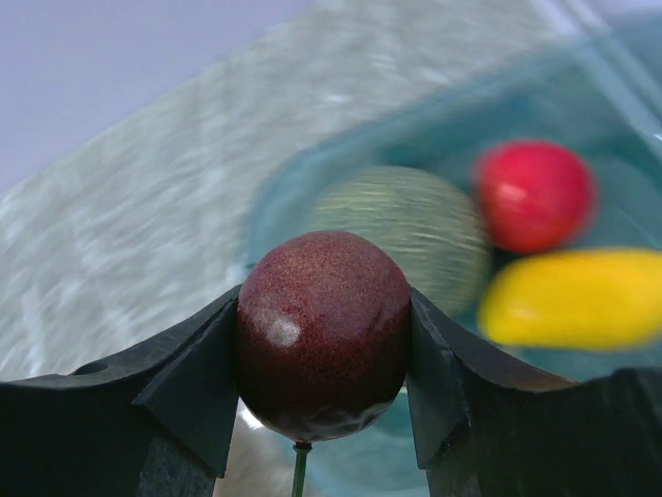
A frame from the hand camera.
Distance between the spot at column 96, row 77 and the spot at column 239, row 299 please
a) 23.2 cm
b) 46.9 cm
b
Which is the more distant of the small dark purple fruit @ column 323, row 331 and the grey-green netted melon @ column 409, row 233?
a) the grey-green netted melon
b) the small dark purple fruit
a
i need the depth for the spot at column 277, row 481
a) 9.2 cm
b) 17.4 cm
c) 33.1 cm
c
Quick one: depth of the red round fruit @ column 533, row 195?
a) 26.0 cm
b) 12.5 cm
a
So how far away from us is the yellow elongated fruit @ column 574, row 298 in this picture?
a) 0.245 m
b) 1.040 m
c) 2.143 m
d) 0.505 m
a
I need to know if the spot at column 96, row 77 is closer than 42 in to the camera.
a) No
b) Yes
b
